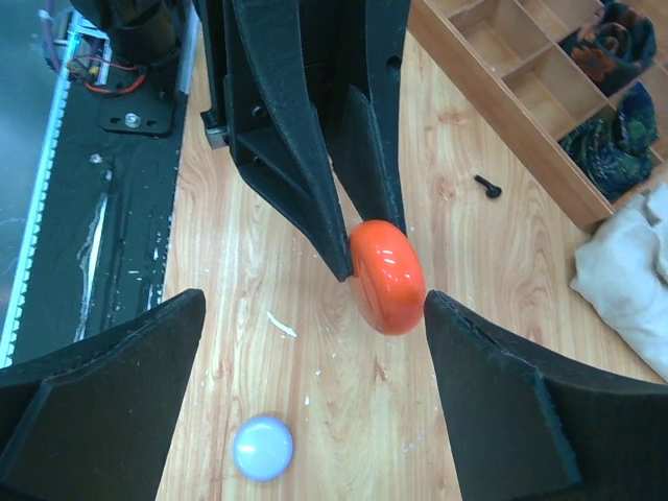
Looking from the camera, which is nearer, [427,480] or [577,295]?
[427,480]

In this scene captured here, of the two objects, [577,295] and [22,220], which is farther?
[577,295]

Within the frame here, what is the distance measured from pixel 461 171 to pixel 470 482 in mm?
375

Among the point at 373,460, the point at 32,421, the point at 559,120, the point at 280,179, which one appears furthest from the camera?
the point at 559,120

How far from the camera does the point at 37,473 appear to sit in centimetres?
6.8

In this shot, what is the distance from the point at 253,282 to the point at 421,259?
167 millimetres

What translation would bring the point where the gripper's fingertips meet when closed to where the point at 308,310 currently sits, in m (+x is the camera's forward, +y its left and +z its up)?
(0.234, 0.015, -0.039)

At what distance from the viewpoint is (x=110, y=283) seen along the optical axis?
0.369m

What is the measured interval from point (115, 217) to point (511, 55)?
466mm

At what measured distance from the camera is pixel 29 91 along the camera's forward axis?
403 millimetres

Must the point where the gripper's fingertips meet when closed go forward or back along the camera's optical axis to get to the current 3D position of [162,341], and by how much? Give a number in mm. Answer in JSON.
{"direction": "back", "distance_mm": 36}

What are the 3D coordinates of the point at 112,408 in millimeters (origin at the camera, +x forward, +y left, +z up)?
(88, 48, -35)

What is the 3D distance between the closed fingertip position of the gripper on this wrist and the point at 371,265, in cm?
2.7

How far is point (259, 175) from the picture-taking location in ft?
0.641

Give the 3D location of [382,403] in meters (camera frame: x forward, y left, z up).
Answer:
(0.370, -0.047, -0.142)

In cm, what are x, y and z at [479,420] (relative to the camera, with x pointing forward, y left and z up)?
(9.7, -3.6, -4.2)

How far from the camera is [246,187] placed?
0.405m

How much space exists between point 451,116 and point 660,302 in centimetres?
27.2

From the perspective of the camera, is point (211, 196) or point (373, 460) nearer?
point (373, 460)

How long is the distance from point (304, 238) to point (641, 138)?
0.334 metres

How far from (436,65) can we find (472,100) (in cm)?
5.9

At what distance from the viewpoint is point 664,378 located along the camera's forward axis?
392 millimetres

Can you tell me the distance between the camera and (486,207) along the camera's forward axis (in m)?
0.428

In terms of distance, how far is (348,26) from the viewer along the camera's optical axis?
15.7 cm

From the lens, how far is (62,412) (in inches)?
2.81

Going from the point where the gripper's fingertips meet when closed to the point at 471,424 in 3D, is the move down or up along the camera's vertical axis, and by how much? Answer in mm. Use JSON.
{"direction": "down", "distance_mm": 25}

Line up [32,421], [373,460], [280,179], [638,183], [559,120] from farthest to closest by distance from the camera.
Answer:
[559,120]
[638,183]
[373,460]
[280,179]
[32,421]
